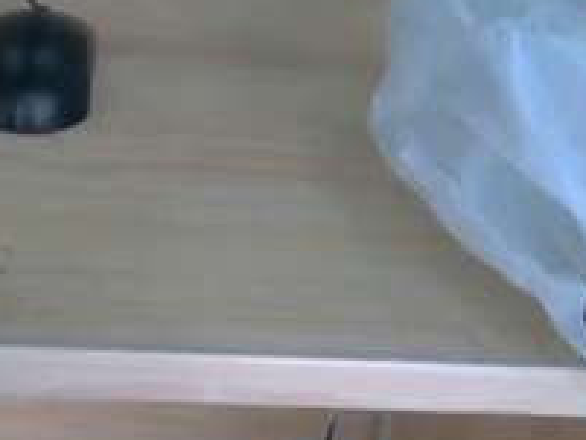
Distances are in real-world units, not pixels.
How far from the spot at pixel (438, 100) is the spot at pixel (348, 13)? -> 9.2 inches
depth of the spot at pixel (179, 4) -> 20.4 inches
What depth does the camera see the spot at pixel (348, 13) at? -> 21.3 inches
Which would the camera see as farther away: the spot at pixel (109, 27) or the spot at pixel (540, 27)? -> The spot at pixel (109, 27)
Tell me whether the spot at pixel (360, 438) is closer to the camera than the spot at pixel (438, 100). (Y/N) -> N
How far is the spot at pixel (424, 30) from me, looking through this camera? -> 13.0 inches
